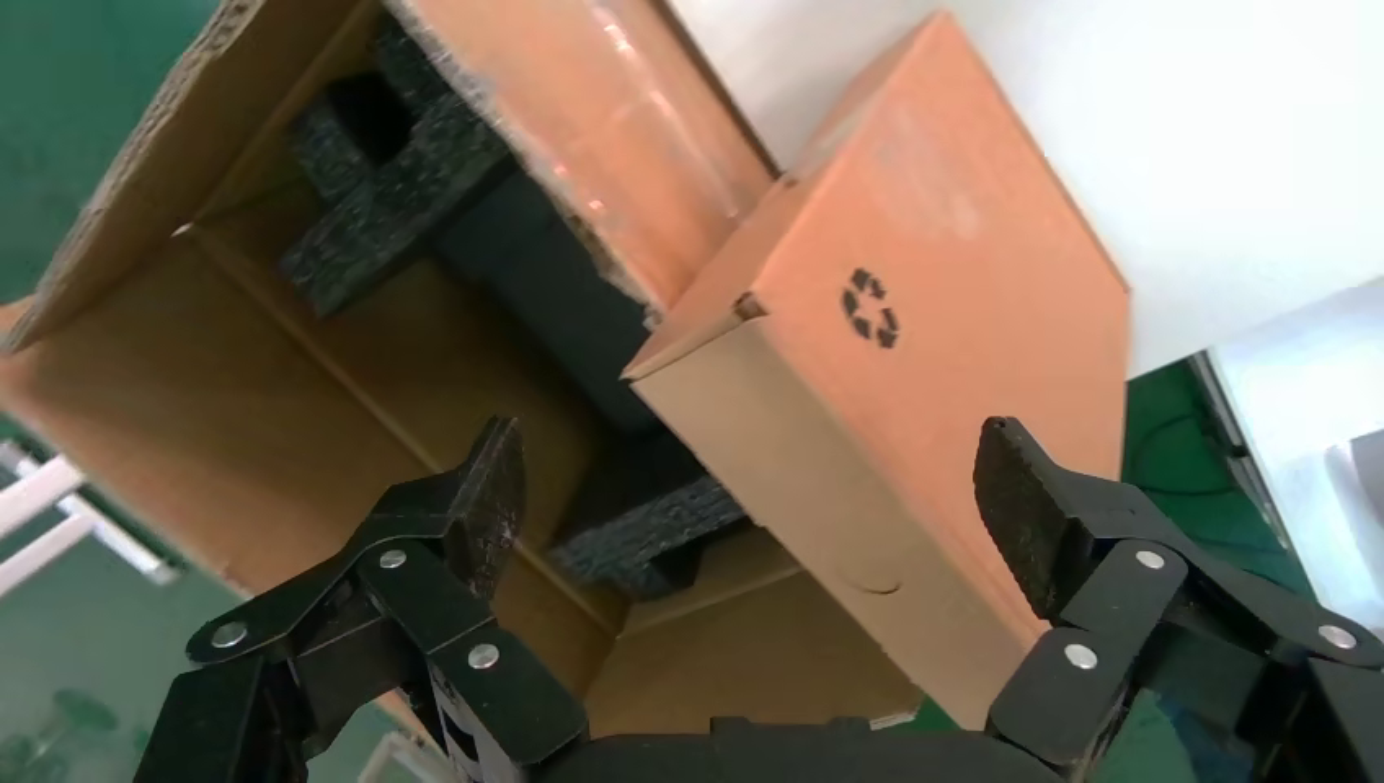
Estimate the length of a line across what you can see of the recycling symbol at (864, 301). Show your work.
Actual size: about 2.2 cm
Edge pixels: (854, 273), (882, 347)
Apparent size = sqrt((882 - 854)^2 + (347 - 273)^2) = 79 px
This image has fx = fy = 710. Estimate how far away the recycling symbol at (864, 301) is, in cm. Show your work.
Distance from the camera = focal length * actual size / apparent size = 710 * 2.2 / 79 = 19.8 cm
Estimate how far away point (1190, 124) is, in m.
0.32
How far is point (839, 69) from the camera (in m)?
0.34
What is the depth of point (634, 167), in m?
0.24
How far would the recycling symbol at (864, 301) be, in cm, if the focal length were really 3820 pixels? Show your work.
Distance from the camera = focal length * actual size / apparent size = 3820 * 2.2 / 79 = 106.4 cm
